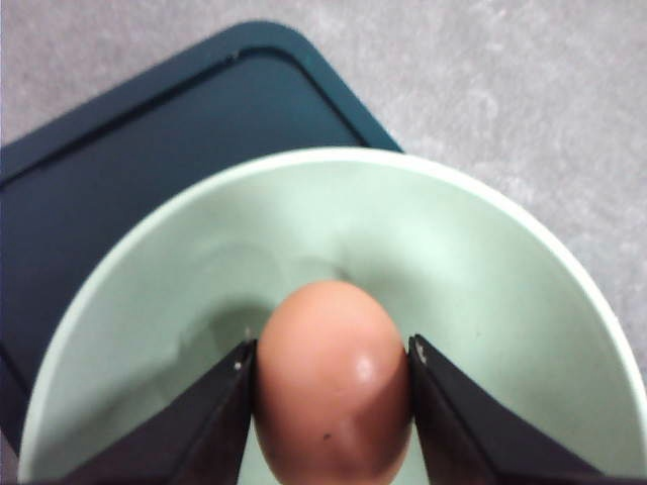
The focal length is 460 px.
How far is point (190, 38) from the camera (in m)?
0.197
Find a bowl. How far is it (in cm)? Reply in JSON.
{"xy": [466, 272], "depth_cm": 13.7}
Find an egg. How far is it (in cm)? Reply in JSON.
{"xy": [331, 388], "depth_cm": 9.7}
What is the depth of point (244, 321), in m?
0.153
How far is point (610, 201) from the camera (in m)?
0.193
